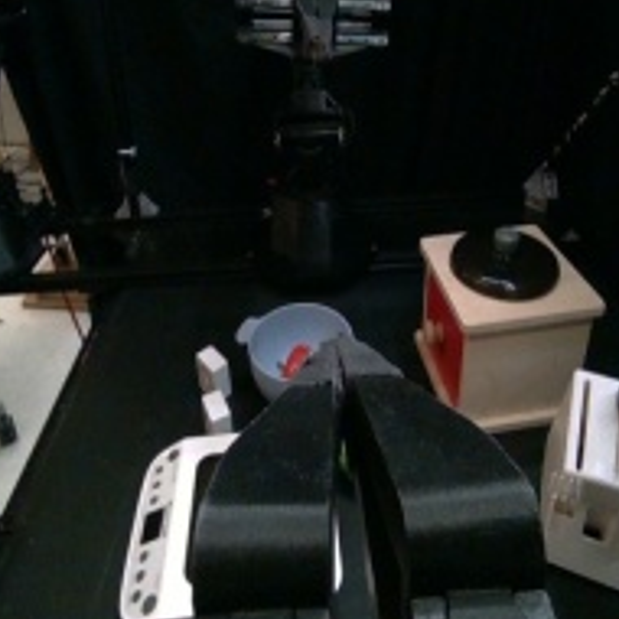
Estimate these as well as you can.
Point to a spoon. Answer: I don't see the spoon anywhere in the frame.
